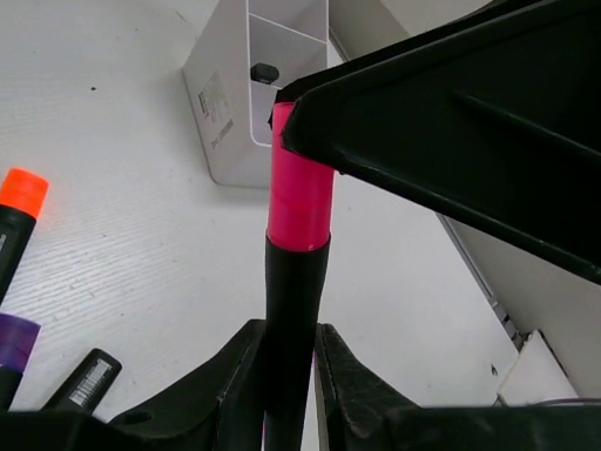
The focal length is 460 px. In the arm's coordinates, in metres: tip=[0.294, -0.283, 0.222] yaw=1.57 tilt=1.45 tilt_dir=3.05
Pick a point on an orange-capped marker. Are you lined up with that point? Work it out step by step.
Orange-capped marker: pixel (5, 233)
Spot straight below the gripper: (289, 330)
Gap right in the picture ≈ -0.092 m
Gap up in the picture ≈ 0.113 m
Picture right, in the arm's axes = (cos(yaw), sin(yaw)) = (cos(1.57), sin(1.57)) = (0.001, 1.000)
Picture up, in the arm's axes = (-sin(yaw), cos(yaw)) = (-1.000, 0.001)
Move = gap right × picture right + gap up × picture up = -0.092 × (0.001, 1.000) + 0.113 × (-1.000, 0.001) = (-0.113, -0.092) m
New position = tip + move = (0.294, -0.283) + (-0.113, -0.092) = (0.181, -0.375) m
Length of the move = √((-0.113)² + (-0.092)²) = 0.146 m
Lined up (within 0.02 m)? 0.146 ≥ 0.02, so no
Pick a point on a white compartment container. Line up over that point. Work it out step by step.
White compartment container: pixel (271, 27)
Spot straight below the gripper: (289, 330)
Gap right in the picture ≈ 0.037 m (measured in the arm's xy plane; from this camera angle, the point appears left of the landing spot)
Gap up in the picture ≈ 0.329 m
Picture right, in the arm's axes = (cos(yaw), sin(yaw)) = (cos(1.57), sin(1.57)) = (0.001, 1.000)
Picture up, in the arm's axes = (-sin(yaw), cos(yaw)) = (-1.000, 0.001)
Move = gap right × picture right + gap up × picture up = 0.037 × (0.001, 1.000) + 0.329 × (-1.000, 0.001) = (-0.329, 0.037) m
New position = tip + move = (0.294, -0.283) + (-0.329, 0.037) = (-0.035, -0.246) m
Length of the move = √((-0.329)² + 0.037²) = 0.331 m
Lined up already (within 0.02 m)? 0.331 ≥ 0.02, so no
